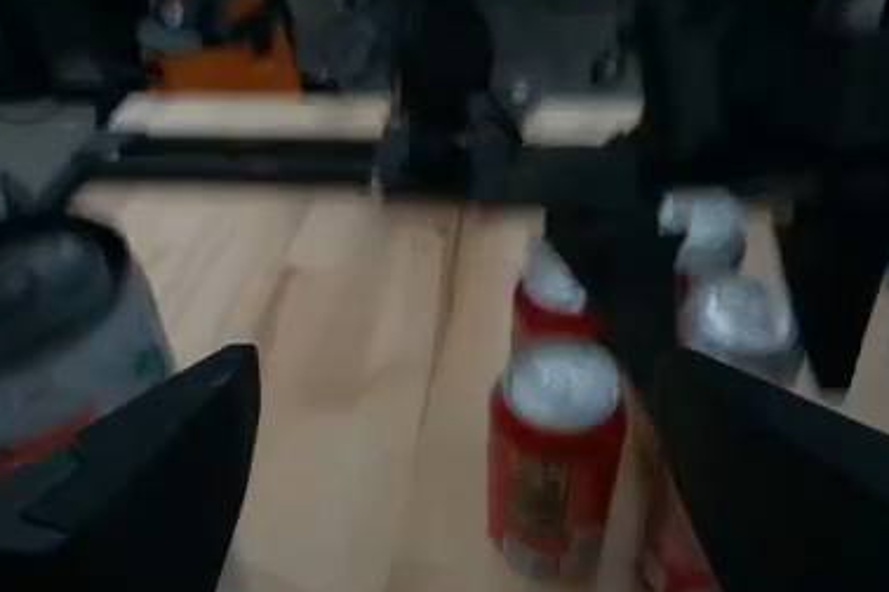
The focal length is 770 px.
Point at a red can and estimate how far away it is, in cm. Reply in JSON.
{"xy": [556, 398], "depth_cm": 34.9}
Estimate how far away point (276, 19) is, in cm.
224.3
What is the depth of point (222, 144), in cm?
78.7
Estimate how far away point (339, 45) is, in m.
2.76
